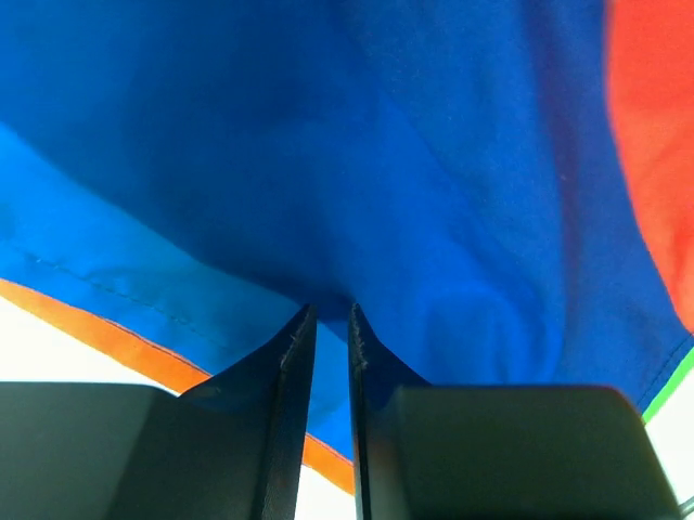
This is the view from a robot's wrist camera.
[INFO] spatial distance pixel (295, 306) to pixel (58, 131) (centimeters): 8
[INFO] pixel (301, 306) depth (from camera) (centimeters): 14
[INFO] pixel (220, 394) depth estimate (centimeters): 7
[INFO] Euclidean distance pixel (220, 394) to pixel (624, 17) (centimeters): 17
[INFO] estimated depth of pixel (295, 306) (centimeters): 14
[INFO] camera depth of pixel (624, 17) (centimeters): 14
